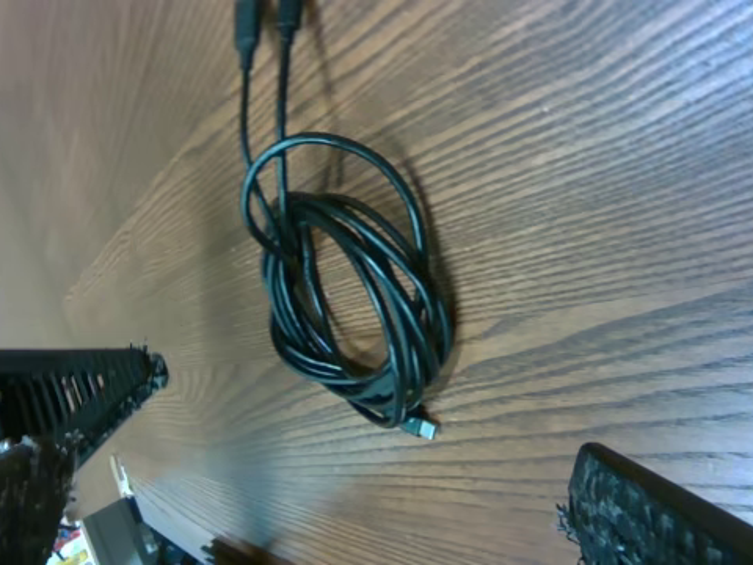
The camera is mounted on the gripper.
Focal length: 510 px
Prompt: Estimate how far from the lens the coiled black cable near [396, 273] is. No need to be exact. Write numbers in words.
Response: Twenty-three centimetres.

